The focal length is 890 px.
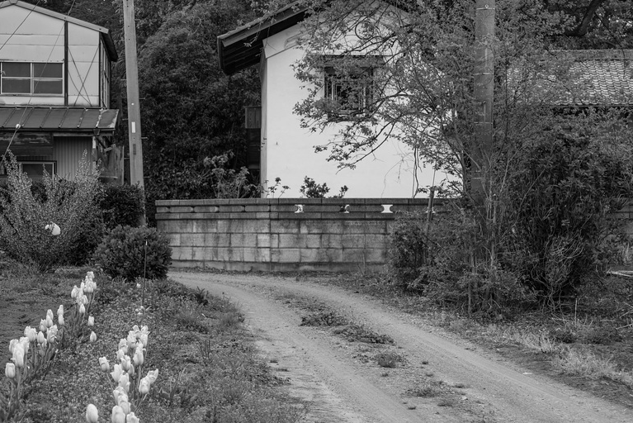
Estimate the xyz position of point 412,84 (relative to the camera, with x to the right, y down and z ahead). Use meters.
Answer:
(1.40, -1.86, 13.15)

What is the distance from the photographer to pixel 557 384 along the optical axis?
8.64 m

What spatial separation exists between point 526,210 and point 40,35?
20319 mm

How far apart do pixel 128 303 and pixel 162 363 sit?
11.4ft

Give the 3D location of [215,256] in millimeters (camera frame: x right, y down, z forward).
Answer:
(-2238, 999, 19612)

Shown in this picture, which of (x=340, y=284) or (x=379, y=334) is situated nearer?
(x=379, y=334)

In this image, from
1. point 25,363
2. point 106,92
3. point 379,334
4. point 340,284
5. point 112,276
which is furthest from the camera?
point 106,92

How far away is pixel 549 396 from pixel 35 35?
24.1 metres

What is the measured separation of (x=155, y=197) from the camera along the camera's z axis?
1154 inches

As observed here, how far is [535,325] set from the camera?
11977 millimetres

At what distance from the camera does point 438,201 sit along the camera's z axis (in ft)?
54.2

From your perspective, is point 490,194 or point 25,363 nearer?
point 25,363

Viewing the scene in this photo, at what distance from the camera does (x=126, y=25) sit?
21.6 metres

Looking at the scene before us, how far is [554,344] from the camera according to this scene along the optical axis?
10.5 meters

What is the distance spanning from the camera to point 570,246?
12418 millimetres

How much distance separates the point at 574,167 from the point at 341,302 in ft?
13.4

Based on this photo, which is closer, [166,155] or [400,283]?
[400,283]

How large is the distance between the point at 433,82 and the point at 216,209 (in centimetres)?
778

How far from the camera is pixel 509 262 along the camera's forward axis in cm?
1242

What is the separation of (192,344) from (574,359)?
409cm

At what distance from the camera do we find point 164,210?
20.1 meters

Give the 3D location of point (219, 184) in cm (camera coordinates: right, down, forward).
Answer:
(-243, -68, 2228)

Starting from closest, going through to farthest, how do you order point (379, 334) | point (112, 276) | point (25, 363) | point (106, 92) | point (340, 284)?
point (25, 363)
point (379, 334)
point (112, 276)
point (340, 284)
point (106, 92)
